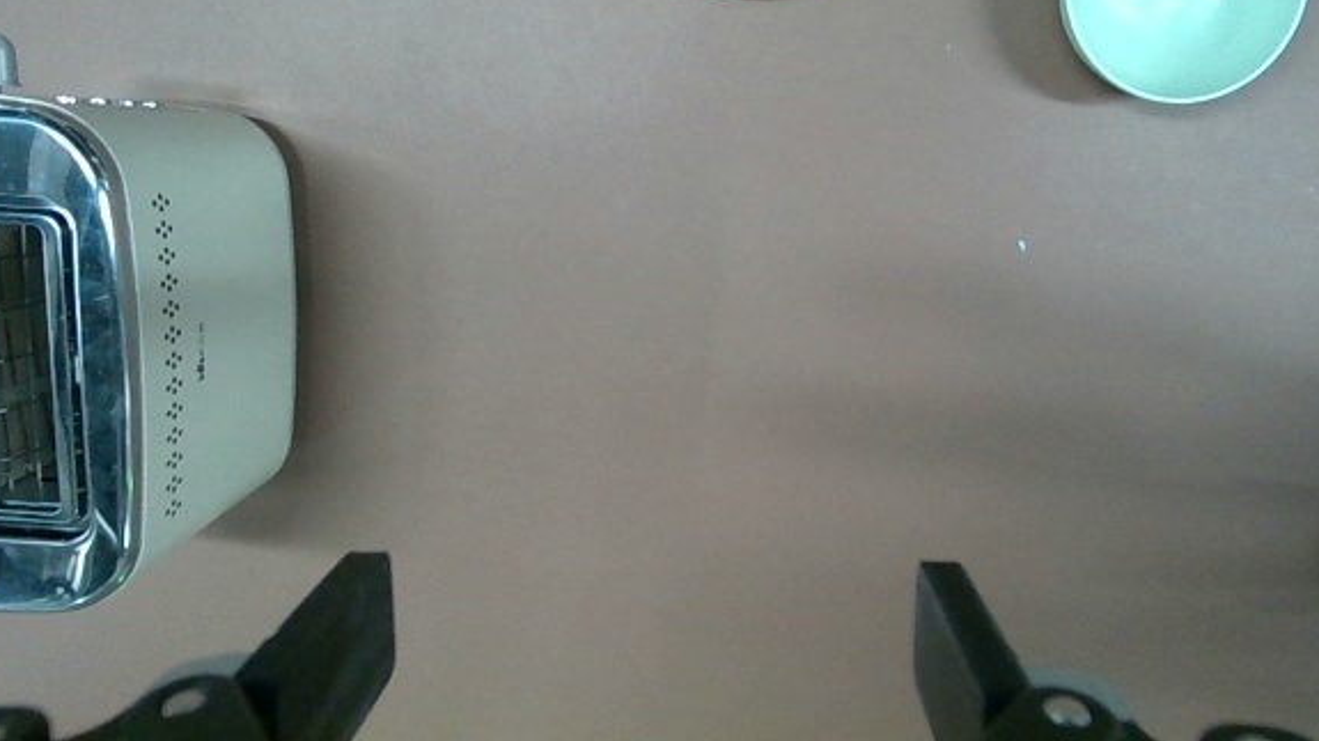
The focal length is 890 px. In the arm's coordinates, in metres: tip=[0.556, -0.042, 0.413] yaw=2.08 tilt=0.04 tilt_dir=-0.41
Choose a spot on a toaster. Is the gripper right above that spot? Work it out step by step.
Toaster: at (131, 219)
Spot straight below the gripper: (714, 299)
Error right in the image ≈ -0.266 m
Error up in the image ≈ 0.065 m
Image right, in the arm's axes = (cos(yaw), sin(yaw)) = (cos(2.08), sin(2.08)) = (-0.487, 0.873)
Image up, in the arm's axes = (-sin(yaw), cos(yaw)) = (-0.873, -0.487)
Move = error right × image right + error up × image up = -0.266 × (-0.487, 0.873) + 0.065 × (-0.873, -0.487) = (0.073, -0.264) m
Goal = tip + move = (0.556, -0.042) + (0.073, -0.264) = (0.629, -0.306) m
Length of the move = √(0.073² + (-0.264)²) = 0.274 m
Lined up (within 0.02 m)? 0.274 ≥ 0.02, so no
